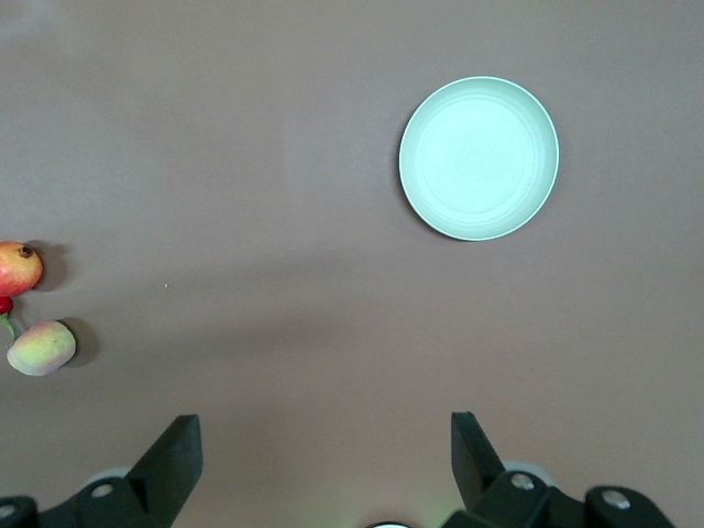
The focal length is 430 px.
> Let's figure out how wide the green plate @ <480, 153> is. A rough figure will do. Write numbers in words.
two hundred twenty-six millimetres
> what's the real distance the green plate @ <480, 153> to the fruit @ <20, 263>
A rough figure will do. Write numbers in words.
six hundred ninety millimetres
